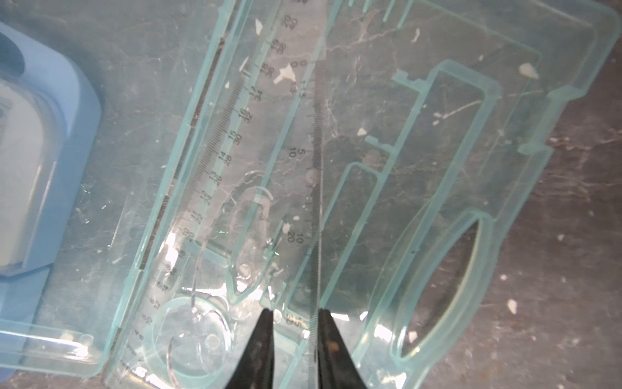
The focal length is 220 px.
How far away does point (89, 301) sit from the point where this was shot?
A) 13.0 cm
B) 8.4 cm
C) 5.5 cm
A)
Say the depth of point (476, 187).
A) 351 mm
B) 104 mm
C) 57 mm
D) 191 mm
B)
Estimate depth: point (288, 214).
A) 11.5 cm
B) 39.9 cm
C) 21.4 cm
A)
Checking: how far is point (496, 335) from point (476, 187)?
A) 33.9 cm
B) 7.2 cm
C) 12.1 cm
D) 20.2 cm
B)
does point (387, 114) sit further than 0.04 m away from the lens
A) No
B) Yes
B)
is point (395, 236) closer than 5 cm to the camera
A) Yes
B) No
B)
